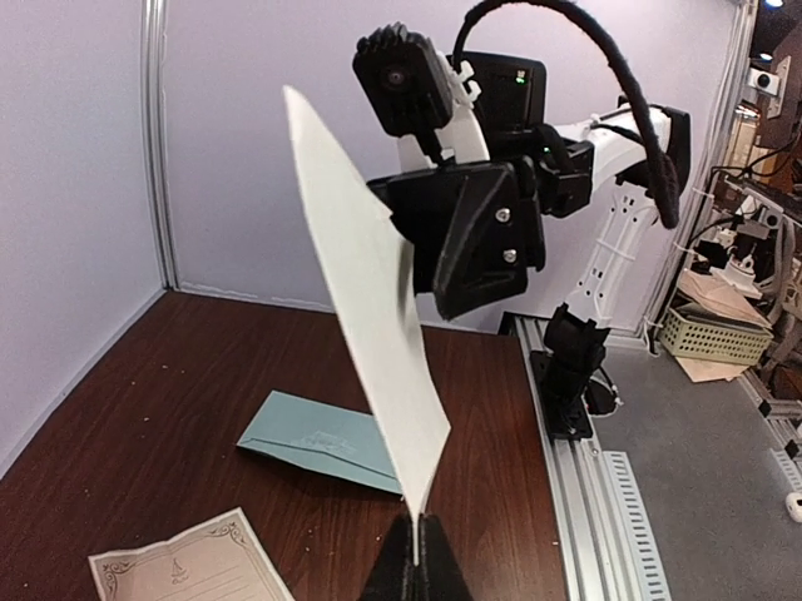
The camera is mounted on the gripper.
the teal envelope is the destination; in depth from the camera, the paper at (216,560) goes farther
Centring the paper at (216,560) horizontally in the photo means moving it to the right.
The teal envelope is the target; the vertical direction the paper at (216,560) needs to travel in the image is up.
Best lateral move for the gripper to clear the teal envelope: right.
